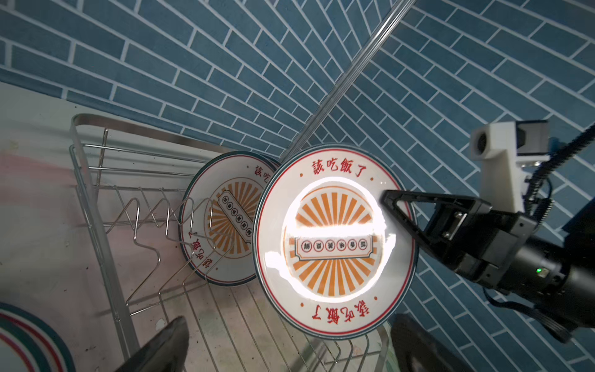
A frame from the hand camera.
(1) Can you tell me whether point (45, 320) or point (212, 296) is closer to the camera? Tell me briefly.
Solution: That would be point (45, 320).
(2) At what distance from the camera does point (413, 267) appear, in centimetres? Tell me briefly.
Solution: The camera is 22.7 centimetres from point (413, 267).
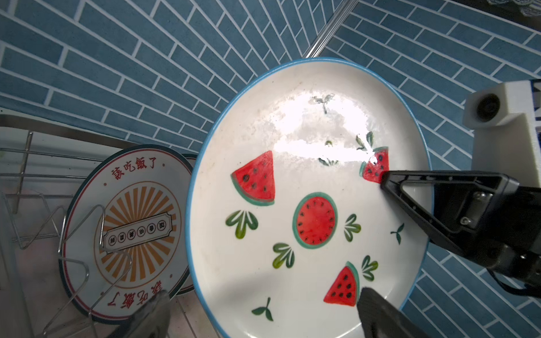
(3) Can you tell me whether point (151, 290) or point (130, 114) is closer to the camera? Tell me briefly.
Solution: That would be point (151, 290).
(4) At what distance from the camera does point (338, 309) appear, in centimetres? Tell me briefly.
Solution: The camera is 14.9 centimetres from point (338, 309).
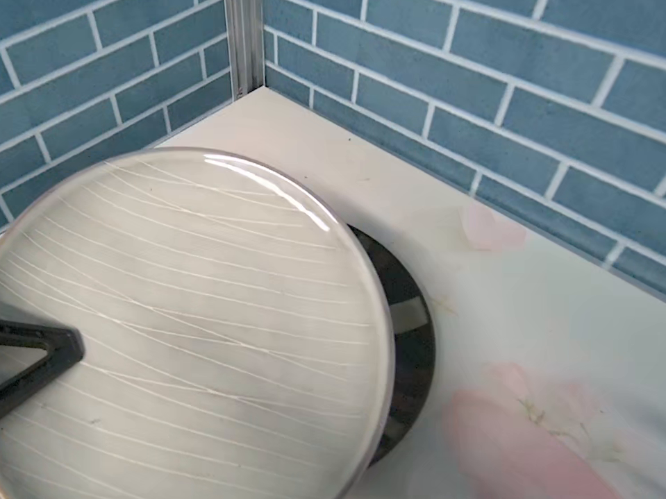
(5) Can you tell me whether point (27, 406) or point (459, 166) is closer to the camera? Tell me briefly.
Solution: That would be point (27, 406).
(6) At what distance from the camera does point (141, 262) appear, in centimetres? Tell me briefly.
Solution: The camera is 24.2 centimetres from point (141, 262).
